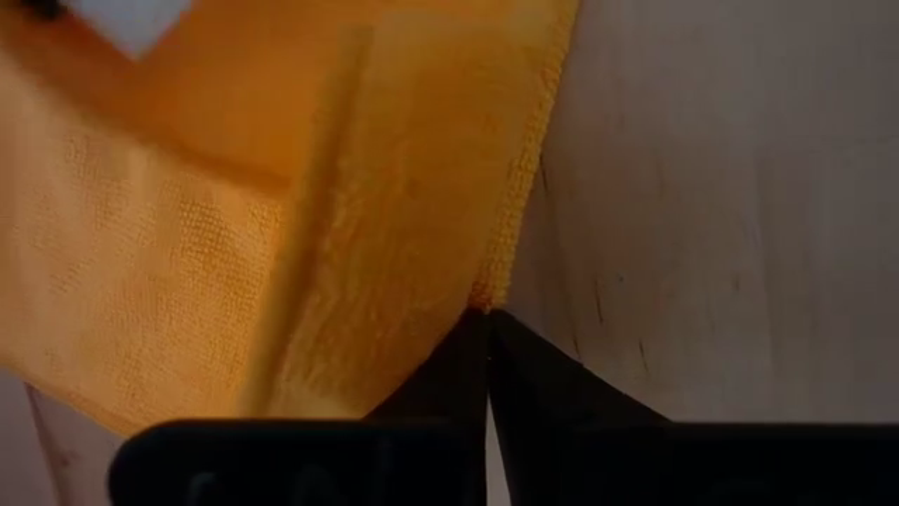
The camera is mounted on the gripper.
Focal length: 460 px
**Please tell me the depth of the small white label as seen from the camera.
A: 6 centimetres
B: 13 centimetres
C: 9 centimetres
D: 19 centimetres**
B

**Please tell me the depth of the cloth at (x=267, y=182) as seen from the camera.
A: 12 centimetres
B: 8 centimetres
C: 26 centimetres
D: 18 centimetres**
A

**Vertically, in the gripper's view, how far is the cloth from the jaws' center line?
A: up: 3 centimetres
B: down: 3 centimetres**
A

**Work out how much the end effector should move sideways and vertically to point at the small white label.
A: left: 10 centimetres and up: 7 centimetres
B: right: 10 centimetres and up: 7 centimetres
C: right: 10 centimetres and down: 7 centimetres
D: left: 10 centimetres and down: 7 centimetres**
A

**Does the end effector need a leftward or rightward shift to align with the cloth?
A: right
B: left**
B

